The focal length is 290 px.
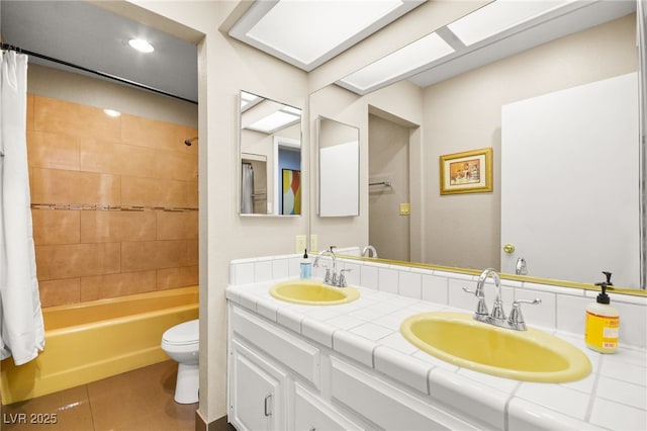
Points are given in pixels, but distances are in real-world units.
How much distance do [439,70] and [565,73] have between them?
0.49 meters

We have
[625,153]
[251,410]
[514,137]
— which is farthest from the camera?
[251,410]

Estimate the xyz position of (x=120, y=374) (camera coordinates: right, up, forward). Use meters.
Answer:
(-1.56, -1.22, 2.20)

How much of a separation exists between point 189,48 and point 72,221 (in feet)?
5.87

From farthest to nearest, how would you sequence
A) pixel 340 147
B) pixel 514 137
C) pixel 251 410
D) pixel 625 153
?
pixel 340 147
pixel 251 410
pixel 514 137
pixel 625 153

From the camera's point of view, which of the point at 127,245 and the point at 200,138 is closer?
the point at 200,138

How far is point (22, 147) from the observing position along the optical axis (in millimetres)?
1717

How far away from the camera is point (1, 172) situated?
5.39ft

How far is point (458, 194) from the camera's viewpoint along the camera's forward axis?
126 cm

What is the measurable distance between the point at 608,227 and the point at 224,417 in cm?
191

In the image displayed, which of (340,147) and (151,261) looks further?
(151,261)

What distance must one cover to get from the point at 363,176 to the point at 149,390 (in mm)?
2079

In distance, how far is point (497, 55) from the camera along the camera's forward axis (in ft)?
3.76

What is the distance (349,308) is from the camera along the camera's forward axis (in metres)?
1.19

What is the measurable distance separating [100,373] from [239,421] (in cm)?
140

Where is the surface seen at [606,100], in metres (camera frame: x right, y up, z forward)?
(0.90, 0.37, 0.91)

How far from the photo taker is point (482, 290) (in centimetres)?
98

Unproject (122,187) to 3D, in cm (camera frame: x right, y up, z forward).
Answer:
(-192, 27, 274)

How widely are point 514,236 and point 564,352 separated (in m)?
0.45

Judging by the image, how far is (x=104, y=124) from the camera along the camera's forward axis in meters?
2.64

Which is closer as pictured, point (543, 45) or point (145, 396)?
point (543, 45)

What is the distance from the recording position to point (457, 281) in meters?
1.18

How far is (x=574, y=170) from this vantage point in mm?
958
